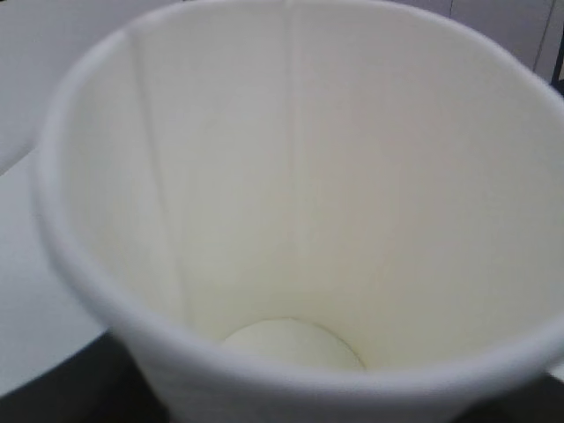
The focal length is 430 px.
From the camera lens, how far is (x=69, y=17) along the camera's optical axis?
2.014 feet

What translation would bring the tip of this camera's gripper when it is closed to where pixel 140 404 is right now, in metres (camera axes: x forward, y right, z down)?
(-0.041, -0.028, 0.006)

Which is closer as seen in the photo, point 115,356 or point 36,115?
point 115,356

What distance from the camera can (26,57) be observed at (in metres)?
0.574

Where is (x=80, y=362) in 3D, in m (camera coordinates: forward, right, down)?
(0.078, -0.036, 0.030)

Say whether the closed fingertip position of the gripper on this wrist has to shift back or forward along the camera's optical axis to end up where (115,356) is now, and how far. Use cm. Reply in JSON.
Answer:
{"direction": "back", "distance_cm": 4.0}

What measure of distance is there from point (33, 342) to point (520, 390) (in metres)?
0.352

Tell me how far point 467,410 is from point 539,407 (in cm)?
1.1

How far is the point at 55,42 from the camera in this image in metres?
0.608

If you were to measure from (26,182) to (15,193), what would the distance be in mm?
22

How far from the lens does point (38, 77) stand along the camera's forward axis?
594 mm

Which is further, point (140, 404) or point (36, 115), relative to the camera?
point (36, 115)

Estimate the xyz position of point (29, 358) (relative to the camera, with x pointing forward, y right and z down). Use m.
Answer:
(0.317, -0.183, 0.117)

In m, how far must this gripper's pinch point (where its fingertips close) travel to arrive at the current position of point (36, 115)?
0.600

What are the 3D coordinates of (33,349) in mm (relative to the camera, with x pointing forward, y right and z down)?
(323, -183, 112)

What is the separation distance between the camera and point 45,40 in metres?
0.593

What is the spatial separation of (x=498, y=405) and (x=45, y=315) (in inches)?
14.39

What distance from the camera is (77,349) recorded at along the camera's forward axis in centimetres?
32.1

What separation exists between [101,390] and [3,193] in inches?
19.95

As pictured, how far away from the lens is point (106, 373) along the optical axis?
0.246 feet

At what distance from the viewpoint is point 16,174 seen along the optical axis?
1.714 feet

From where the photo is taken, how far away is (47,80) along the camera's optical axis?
23.93 inches

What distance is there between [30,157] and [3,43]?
0.469 feet
